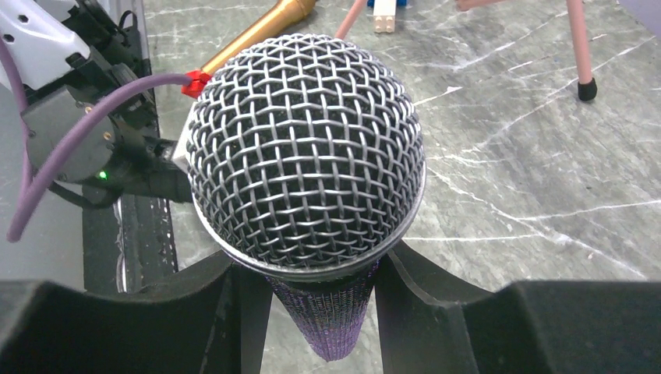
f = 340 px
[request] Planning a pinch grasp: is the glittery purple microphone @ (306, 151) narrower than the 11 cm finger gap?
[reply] Yep.
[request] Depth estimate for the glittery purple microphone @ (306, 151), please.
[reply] 6.5 cm.
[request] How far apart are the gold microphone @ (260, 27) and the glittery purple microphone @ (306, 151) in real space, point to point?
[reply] 52.6 cm.
